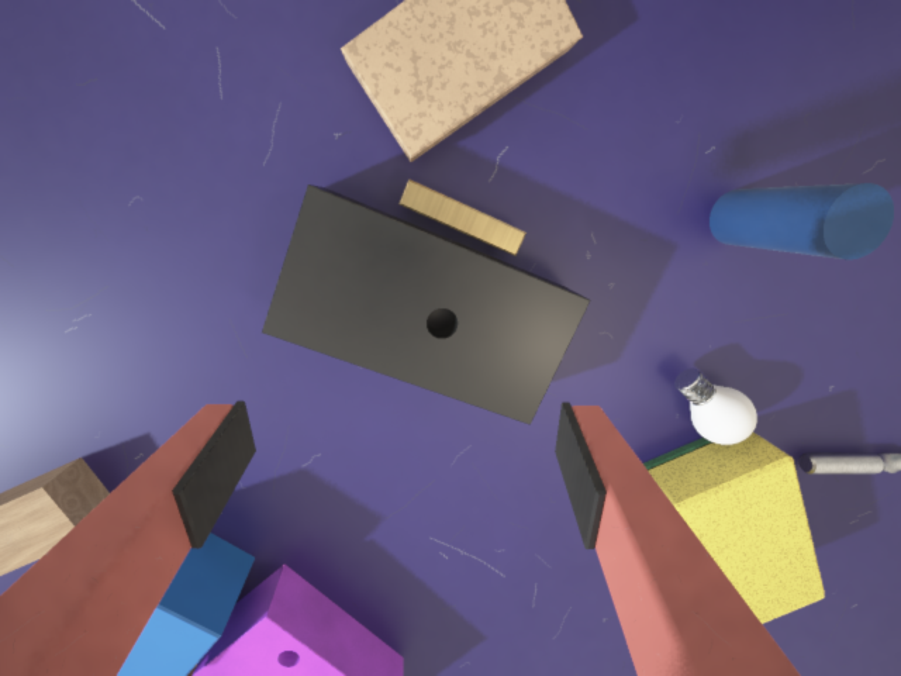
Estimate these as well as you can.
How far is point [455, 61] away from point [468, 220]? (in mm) Approximately 61 mm
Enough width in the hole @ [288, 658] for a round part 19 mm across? No
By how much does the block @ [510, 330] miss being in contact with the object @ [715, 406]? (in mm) Approximately 72 mm
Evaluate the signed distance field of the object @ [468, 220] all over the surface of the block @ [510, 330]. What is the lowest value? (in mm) Approximately 5 mm
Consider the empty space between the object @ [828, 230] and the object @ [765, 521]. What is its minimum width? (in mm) Approximately 100 mm
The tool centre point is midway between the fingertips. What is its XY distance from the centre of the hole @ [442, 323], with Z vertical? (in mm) Approximately 15 mm
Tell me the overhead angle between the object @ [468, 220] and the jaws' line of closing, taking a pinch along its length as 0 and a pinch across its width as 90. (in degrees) Approximately 23 degrees
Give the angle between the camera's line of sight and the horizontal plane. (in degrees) Approximately 73 degrees
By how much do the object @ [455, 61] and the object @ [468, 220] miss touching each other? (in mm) Approximately 8 mm
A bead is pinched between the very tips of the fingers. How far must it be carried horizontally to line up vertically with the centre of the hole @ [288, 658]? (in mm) Approximately 184 mm
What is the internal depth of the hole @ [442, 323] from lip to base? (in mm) Approximately 15 mm
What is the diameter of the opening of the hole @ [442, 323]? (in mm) Approximately 13 mm
